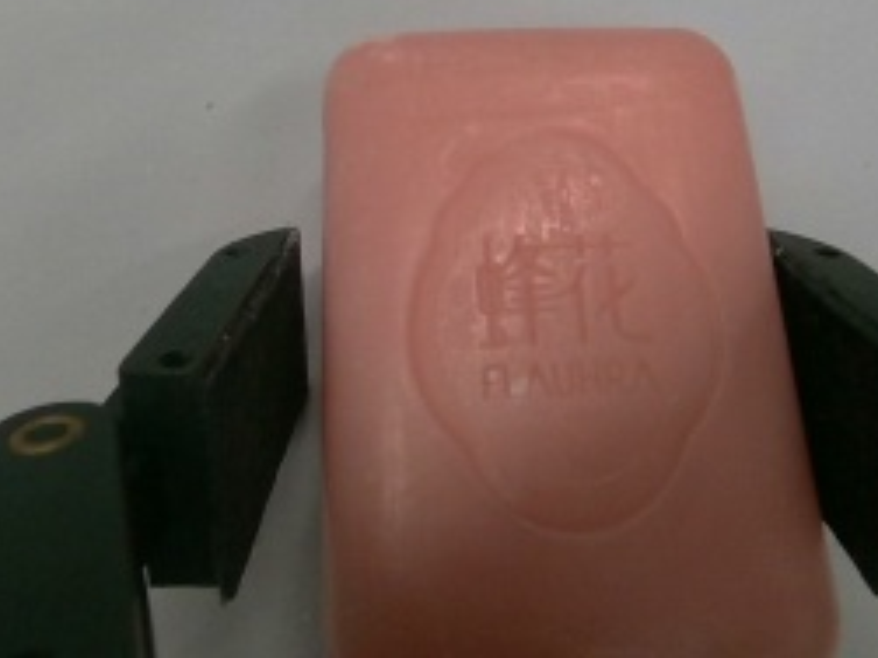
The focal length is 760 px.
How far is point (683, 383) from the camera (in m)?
0.073
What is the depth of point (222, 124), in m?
0.121
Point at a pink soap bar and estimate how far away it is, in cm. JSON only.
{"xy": [571, 495], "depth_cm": 7.0}
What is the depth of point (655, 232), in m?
0.077
